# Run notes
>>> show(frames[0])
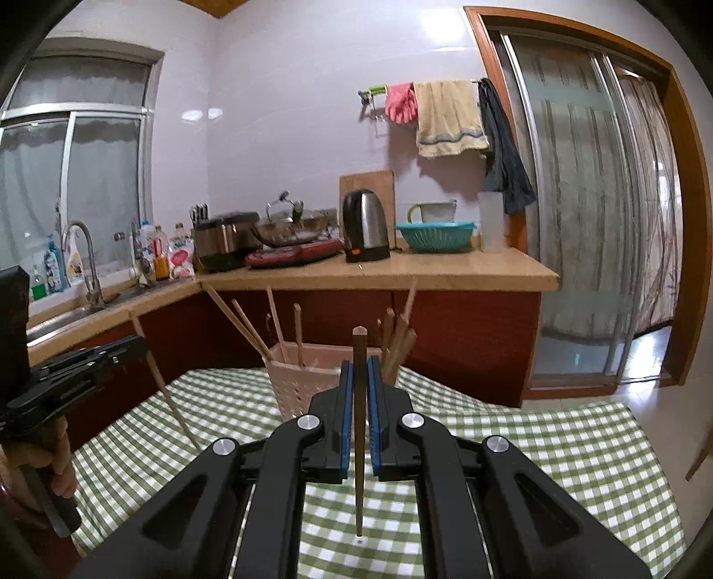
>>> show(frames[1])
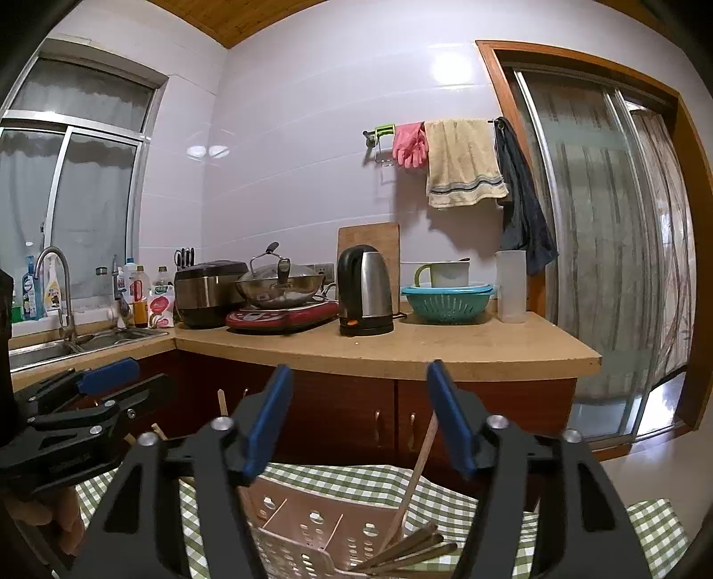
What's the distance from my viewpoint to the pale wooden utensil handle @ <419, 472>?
Roughly 0.188 meters from the viewpoint.
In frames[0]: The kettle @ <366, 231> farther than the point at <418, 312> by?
Roughly 0.156 meters farther from the camera.
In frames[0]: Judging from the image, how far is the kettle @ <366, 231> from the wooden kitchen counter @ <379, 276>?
~0.225 meters
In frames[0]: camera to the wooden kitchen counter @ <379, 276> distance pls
About 0.661 meters.
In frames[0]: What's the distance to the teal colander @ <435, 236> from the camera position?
The teal colander @ <435, 236> sits about 0.872 meters away.
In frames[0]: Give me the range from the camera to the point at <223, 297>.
The camera is 0.899 meters from the point at <223, 297>.
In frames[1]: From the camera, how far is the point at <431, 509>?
0.358 meters, roughly.
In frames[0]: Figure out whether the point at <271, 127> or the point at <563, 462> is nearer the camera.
The point at <563, 462> is the nearer one.
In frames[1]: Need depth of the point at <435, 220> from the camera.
Around 0.996 meters.
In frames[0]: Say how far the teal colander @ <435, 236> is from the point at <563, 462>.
0.763 meters or so.
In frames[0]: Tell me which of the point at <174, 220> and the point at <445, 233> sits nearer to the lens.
The point at <445, 233> is closer to the camera.
